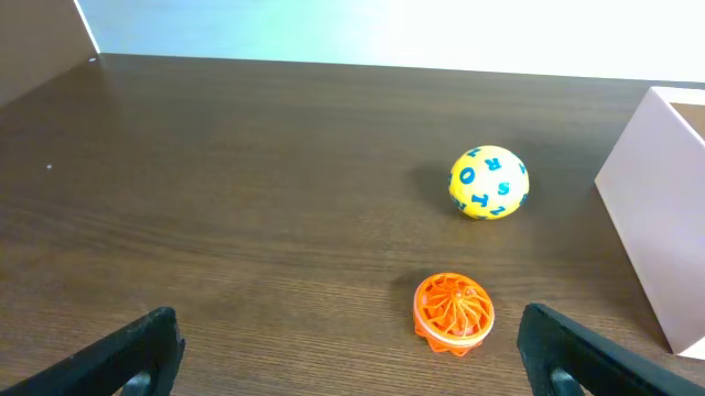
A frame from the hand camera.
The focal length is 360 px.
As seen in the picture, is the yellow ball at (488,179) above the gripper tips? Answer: yes
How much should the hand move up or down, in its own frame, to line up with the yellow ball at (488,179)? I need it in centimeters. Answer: 4.0 centimeters down
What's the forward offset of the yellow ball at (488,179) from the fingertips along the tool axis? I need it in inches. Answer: 7.6 inches
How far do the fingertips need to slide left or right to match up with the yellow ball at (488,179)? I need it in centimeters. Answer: 10.8 centimeters to the right
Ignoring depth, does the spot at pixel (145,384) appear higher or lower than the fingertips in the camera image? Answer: lower
